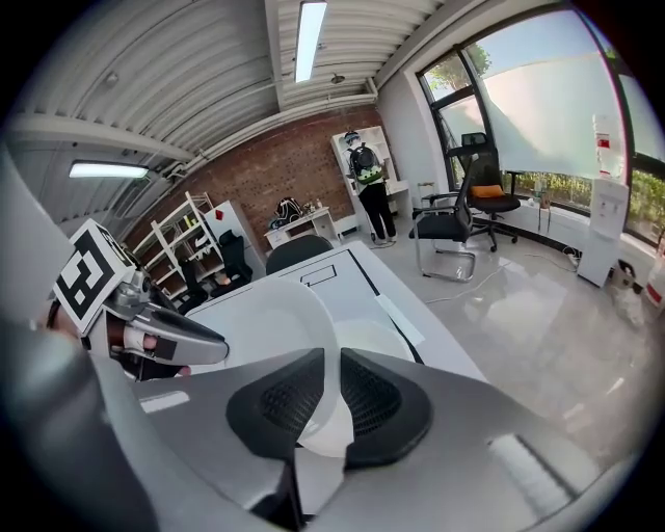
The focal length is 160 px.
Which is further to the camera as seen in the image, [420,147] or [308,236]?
[420,147]

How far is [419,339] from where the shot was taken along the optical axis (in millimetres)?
165

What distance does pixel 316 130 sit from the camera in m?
2.392

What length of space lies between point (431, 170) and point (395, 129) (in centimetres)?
112.4

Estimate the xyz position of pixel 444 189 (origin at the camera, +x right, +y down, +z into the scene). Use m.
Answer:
(1.920, -1.394, 2.211)

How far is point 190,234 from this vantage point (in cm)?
224.4

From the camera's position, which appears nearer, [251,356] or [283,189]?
[251,356]

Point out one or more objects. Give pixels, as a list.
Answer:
- plate (272,312)

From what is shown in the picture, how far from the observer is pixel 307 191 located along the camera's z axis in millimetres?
2843

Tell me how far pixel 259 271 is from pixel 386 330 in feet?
9.311

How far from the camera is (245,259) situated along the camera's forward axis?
251.4 cm

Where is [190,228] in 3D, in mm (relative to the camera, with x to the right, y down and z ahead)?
(-2324, -689, 2003)

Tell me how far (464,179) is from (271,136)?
3.123 m

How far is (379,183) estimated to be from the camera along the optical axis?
1.998 meters

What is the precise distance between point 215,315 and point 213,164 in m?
3.373

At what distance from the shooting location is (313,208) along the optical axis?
8.362 feet

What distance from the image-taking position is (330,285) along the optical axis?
13.49 inches

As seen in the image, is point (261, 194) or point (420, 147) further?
point (261, 194)
